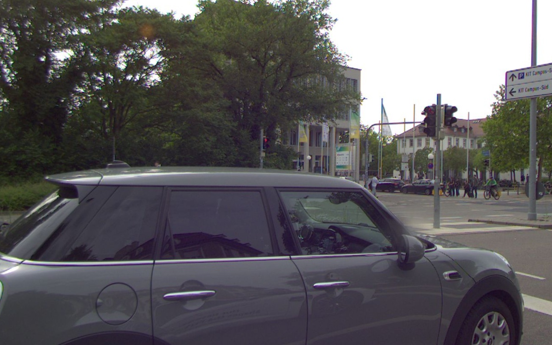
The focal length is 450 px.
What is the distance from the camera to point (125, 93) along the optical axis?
74.3 ft

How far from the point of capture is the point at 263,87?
3652 cm

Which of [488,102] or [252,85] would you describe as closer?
[252,85]

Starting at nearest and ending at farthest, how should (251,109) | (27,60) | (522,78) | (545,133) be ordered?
(522,78), (27,60), (251,109), (545,133)

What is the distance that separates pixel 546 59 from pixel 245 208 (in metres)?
14.2

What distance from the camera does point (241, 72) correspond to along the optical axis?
30.3 metres

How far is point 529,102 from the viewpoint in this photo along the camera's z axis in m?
39.7

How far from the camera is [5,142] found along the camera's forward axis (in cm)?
2231

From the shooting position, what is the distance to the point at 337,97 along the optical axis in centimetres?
3550

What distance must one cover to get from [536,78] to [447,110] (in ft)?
13.7

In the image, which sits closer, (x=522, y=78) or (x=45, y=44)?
(x=522, y=78)

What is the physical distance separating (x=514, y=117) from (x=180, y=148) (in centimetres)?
3203

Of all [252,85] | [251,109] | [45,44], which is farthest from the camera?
[251,109]

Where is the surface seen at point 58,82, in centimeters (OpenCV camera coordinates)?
(-1081, -434, 2256)

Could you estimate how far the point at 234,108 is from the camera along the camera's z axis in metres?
37.7

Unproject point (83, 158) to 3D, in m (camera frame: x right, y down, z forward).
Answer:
(-10.16, -0.71, 23.99)

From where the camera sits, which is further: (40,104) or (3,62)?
(3,62)

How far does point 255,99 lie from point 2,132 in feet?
58.0

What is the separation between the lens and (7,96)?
21762 millimetres

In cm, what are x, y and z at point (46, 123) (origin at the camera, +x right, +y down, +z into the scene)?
(-1248, -257, 2467)

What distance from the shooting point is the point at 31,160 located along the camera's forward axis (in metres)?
22.1

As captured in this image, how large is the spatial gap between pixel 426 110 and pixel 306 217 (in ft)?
28.1

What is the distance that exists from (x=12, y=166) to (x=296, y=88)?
857 inches
